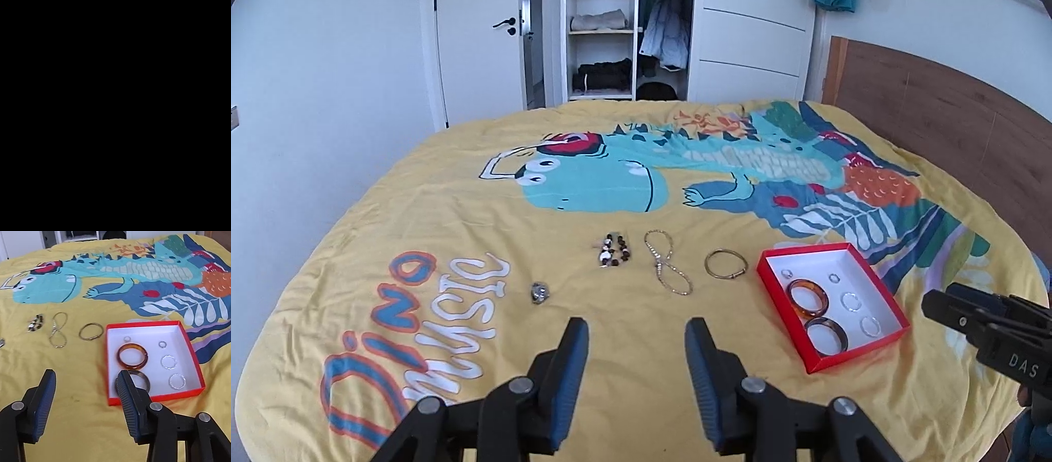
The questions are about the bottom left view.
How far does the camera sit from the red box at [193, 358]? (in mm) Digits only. 371
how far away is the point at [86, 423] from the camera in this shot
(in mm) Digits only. 300
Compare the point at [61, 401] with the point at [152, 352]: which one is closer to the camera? point at [61, 401]
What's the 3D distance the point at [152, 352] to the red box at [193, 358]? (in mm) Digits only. 106
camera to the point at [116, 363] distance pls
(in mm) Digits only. 400
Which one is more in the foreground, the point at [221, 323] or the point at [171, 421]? point at [171, 421]
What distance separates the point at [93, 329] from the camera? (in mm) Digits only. 478
